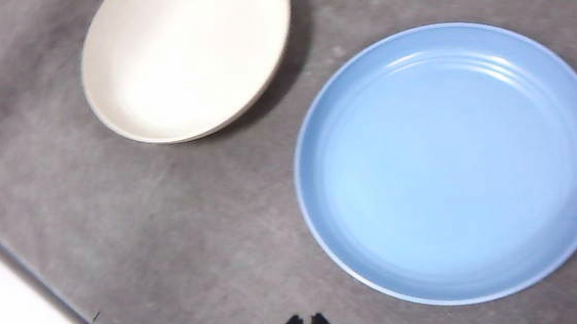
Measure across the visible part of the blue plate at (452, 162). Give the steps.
Real size ≈ 19.7 cm
Edge pixels: (452, 24), (452, 304)
Apparent size = 304 - 24 = 280 px
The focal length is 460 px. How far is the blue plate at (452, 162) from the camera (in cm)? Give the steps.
Distance from the camera = focal length × real size / apparent size = 460 × 19.7 / 280 = 32.4 cm
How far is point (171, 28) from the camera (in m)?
0.434
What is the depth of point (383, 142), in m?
0.342
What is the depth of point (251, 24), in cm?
40.1
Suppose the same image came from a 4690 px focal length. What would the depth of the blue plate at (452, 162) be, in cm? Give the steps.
Distance from the camera = focal length × real size / apparent size = 4690 × 19.7 / 280 = 330.0 cm
